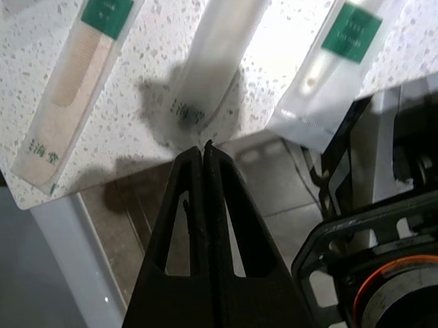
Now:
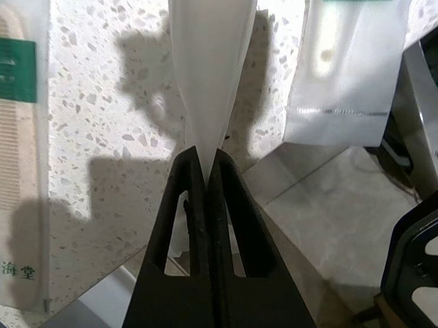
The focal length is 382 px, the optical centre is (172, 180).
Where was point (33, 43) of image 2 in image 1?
[132, 1]
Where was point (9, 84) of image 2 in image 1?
[103, 20]
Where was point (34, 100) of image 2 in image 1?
[115, 38]
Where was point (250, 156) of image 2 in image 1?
[241, 131]
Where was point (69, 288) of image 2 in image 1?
[76, 181]
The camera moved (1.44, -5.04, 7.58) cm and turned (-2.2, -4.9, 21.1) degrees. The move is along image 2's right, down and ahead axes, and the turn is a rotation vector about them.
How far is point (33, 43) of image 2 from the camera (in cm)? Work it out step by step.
Match in image 1: (132, 1)
Lens distortion: small
Without the rotation = (132, 1) rotated by (2.2, 4.9, -21.1) degrees = (99, 6)
Shift in x = 99 - 33 = 66 px
Pixels from centre = 99 - 172 = -73 px
Depth = (focal length * move right - pixels from centre * move ahead) / shift = (382 * 1.44 - (-73) * 7.58) / 66 = (550.08 - (-553.34)) / 66 = 1103.42 / 66 = 16.7 cm
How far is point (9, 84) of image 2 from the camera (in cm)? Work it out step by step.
Match in image 1: (103, 20)
Lens distortion: small
Without the rotation = (103, 20) rotated by (2.2, 4.9, -21.1) degrees = (80, 36)
Shift in x = 80 - 9 = 71 px
Pixels from centre = 80 - 172 = -92 px
Depth = (focal length * move right - pixels from centre * move ahead) / shift = (382 * 1.44 - (-92) * 7.58) / 71 = (550.08 - (-697.36)) / 71 = 1247.44 / 71 = 17.6 cm
